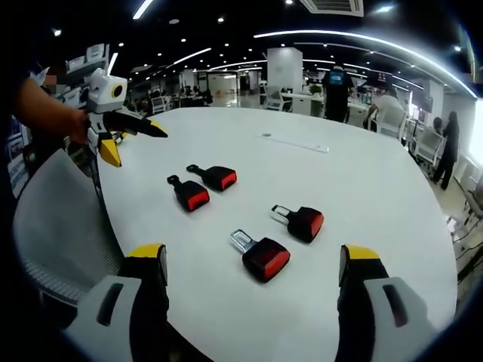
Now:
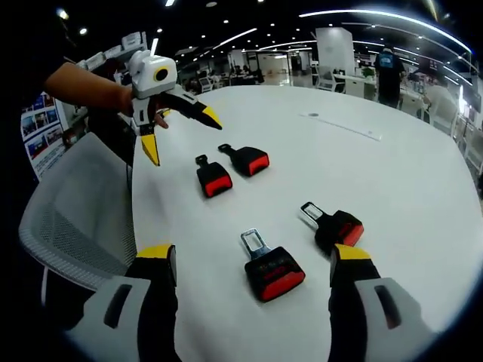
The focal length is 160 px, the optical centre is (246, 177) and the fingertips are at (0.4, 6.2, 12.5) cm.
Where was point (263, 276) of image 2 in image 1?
[260, 259]
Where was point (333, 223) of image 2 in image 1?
[300, 217]
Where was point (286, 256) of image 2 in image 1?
[273, 243]
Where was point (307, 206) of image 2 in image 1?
[276, 208]
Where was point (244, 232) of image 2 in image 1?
[232, 232]
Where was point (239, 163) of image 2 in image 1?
[211, 180]
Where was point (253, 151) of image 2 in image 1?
[222, 169]
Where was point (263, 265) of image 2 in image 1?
[257, 252]
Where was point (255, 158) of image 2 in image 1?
[225, 175]
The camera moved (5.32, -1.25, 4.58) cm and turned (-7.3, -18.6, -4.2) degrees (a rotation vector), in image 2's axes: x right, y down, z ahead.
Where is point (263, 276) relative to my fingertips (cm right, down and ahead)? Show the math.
In image 1: (260, 259)
Lens distortion: large, but it mostly cancels out here
Without the rotation = (260, 259) rotated by (7.3, 18.6, 4.2) degrees = (308, 242)
Shift in x = 308 - 263 = 45 px
Pixels from centre = 308 - 246 = 62 px
Depth = (focal length * move right - pixels from centre * move ahead) / shift = (160 * 5.32 - 62 * 4.58) / 45 = (851.2 - 283.96) / 45 = 567.24 / 45 = 12.6 cm
Right of the camera ~ 1.6 cm
Down from the camera ~ 9.1 cm
From the fingertips = (right, down, depth) - fingertips = (1.6, 9.1, 12.6) - (0.4, 6.2, 12.5) = (1.2, 2.9, 0.1) cm
Would closing now pinch that exact spot? no
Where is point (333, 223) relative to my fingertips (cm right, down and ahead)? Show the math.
In image 1: (300, 217)
Lens distortion: too large to triangulate
Estimated depth ~ 16.2 cm
Right of the camera ~ 10.2 cm
Down from the camera ~ 5.4 cm
From the fingertips = (right, down, depth) - fingertips = (10.2, 5.4, 16.2) - (0.4, 6.2, 12.5) = (9.8, -0.8, 3.7) cm
Would closing now pinch that exact spot? no
